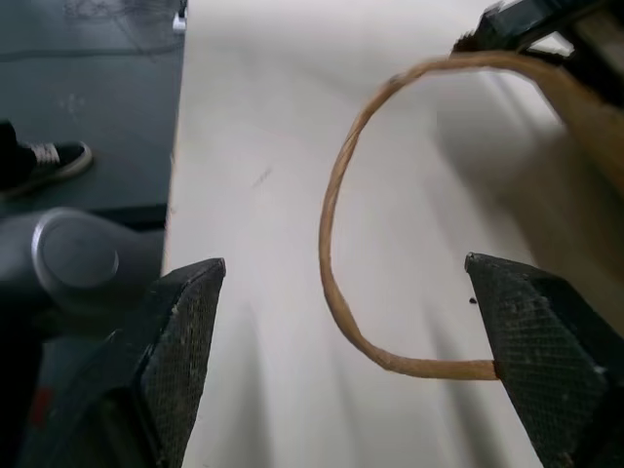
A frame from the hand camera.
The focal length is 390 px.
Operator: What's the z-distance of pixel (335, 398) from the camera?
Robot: ~158mm
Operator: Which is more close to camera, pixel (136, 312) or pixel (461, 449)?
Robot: pixel (136, 312)
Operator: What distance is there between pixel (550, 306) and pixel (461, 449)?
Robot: ~105mm
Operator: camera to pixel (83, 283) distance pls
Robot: ~308mm
